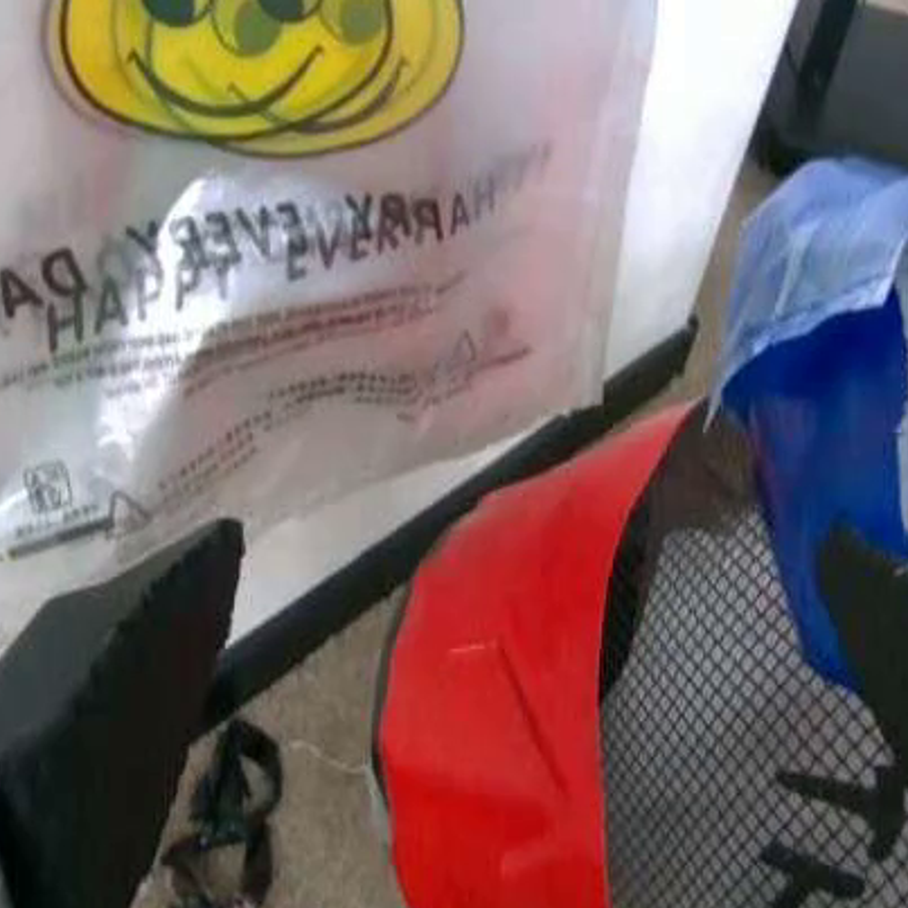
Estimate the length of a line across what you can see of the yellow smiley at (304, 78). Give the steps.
Real span ≈ 13.1 cm
Edge pixels: (61, 78), (451, 78)
Span in the image = 451 - 61 = 390 px
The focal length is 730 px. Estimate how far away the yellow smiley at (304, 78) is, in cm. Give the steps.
Distance = focal length × real span / span in the image = 730 × 13.1 / 390 = 24.5 cm
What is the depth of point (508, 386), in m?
0.387
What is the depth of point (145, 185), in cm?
25.1
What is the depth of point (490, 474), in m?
0.617
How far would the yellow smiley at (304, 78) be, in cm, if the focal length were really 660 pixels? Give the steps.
Distance = focal length × real span / span in the image = 660 × 13.1 / 390 = 22.2 cm
